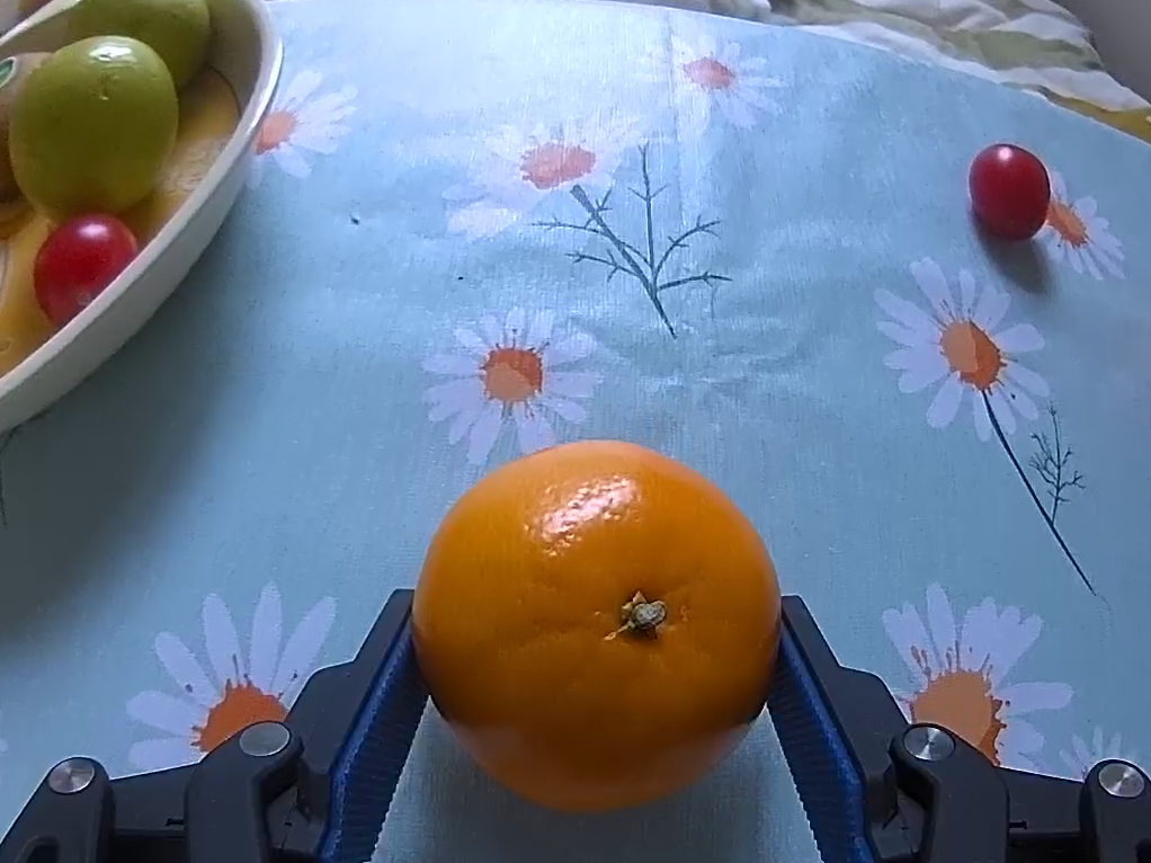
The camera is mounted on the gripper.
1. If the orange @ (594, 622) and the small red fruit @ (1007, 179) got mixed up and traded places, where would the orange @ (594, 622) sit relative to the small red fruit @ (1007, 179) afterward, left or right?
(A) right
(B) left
A
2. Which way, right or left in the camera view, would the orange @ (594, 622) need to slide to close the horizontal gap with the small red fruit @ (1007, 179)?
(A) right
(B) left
A
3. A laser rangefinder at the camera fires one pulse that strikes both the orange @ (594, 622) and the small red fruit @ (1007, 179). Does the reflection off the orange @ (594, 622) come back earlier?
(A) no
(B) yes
B
